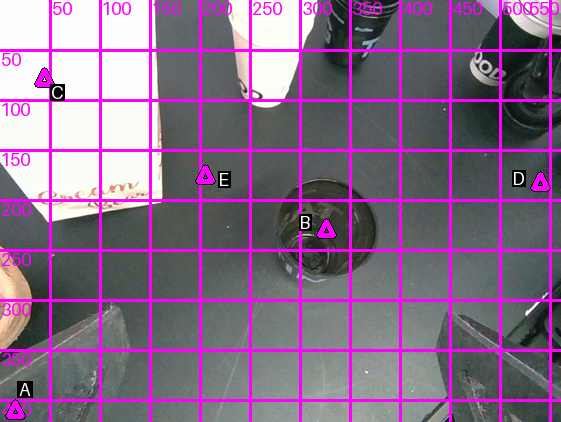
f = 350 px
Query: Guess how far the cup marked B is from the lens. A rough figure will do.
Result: 37 cm
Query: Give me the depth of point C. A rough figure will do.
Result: 20 cm
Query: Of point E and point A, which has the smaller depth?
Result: point A
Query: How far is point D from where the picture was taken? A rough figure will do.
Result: 45 cm
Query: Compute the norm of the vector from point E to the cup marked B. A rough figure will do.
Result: 15 cm
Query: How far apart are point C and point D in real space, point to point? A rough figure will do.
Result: 54 cm
